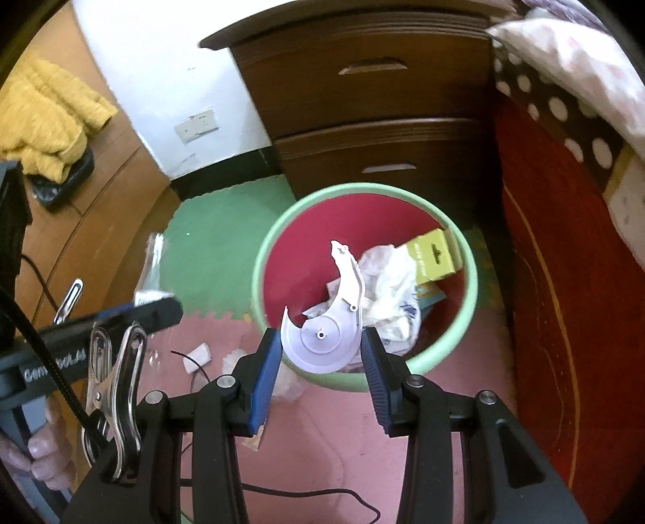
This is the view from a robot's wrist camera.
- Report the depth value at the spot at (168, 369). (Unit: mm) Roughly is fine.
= 531
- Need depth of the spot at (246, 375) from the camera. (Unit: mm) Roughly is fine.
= 84
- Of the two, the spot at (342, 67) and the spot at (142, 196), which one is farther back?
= spot at (142, 196)
